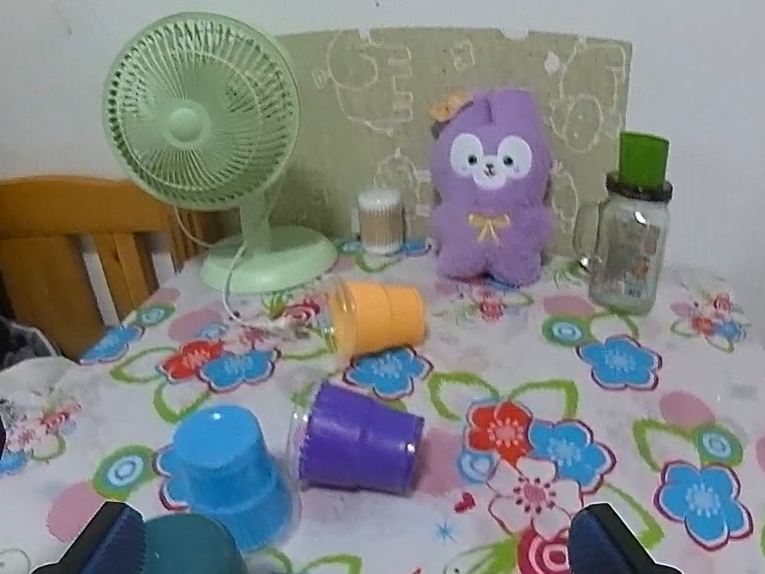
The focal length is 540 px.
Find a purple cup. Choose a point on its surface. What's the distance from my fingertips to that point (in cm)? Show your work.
Where the fingertips would meet: at (360, 507), depth ≈ 12.9 cm
Purple cup: at (352, 440), depth ≈ 33.2 cm
Ahead = object depth - fingertip depth = 33.2 - 12.9 = 20.3 cm
Right of the fingertips ≈ -0.3 cm
Down from the fingertips ≈ 1.5 cm
Total distance = √(ahead² + right² + down²) = √(20.3² + (-0.3)² + 1.5²) = 20.4 cm
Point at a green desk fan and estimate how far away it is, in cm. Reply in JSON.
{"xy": [201, 110], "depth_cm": 46.7}
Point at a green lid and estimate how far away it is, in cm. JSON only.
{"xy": [641, 150], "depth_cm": 44.9}
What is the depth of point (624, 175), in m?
0.473
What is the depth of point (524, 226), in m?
0.564
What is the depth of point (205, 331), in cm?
56.0
